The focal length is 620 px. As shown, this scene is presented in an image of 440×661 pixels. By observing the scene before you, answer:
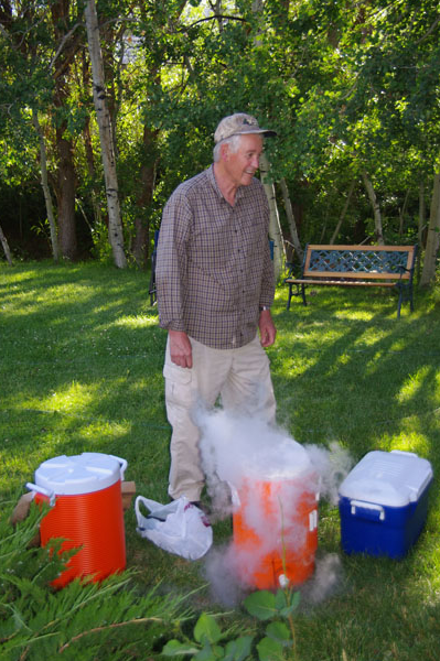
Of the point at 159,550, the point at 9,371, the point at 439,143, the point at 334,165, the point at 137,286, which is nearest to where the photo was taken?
the point at 159,550

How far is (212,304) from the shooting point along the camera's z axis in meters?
2.76

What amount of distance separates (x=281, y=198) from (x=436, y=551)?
41.0 feet

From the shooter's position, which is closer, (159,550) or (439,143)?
(159,550)

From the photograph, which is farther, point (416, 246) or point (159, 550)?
point (416, 246)

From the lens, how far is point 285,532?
231 centimetres

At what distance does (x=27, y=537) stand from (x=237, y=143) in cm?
181

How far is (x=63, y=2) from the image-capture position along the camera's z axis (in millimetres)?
13635

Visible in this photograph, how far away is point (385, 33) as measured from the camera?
7.24m

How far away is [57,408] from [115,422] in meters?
0.57

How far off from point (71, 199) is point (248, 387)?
535 inches

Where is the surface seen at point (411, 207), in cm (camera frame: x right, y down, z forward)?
(452, -290, 1469)

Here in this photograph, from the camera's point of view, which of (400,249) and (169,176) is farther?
(169,176)

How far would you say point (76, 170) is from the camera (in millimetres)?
16790

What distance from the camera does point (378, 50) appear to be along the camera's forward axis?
22.7 feet

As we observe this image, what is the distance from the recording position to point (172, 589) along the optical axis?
8.03 ft

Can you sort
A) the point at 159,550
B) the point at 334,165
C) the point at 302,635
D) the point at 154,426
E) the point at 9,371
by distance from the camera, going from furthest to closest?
the point at 334,165 → the point at 9,371 → the point at 154,426 → the point at 159,550 → the point at 302,635

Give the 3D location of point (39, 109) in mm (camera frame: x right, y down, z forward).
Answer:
(-3235, -3956, 11205)

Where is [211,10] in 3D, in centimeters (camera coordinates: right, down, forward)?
(-20, -712, 1390)

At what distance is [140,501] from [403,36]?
22.5 feet

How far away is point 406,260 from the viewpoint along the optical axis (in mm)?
8367

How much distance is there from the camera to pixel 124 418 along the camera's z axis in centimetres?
436

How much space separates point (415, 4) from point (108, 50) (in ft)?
26.1
